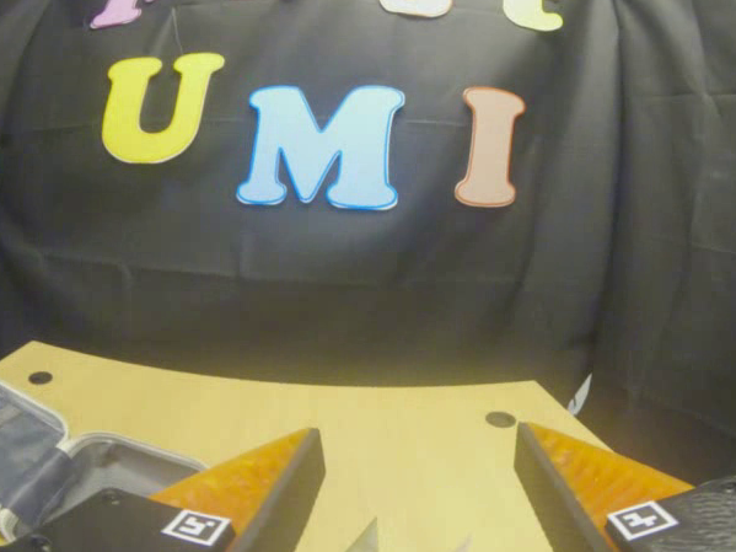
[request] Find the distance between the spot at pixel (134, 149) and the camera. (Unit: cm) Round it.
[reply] 75
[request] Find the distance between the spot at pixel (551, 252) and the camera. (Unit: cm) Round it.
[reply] 82
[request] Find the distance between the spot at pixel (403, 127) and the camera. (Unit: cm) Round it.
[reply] 77
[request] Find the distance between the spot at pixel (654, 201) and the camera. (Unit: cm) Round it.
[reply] 69
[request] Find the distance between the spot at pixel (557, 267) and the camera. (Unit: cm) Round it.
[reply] 82
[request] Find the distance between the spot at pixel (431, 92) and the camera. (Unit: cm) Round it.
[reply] 76
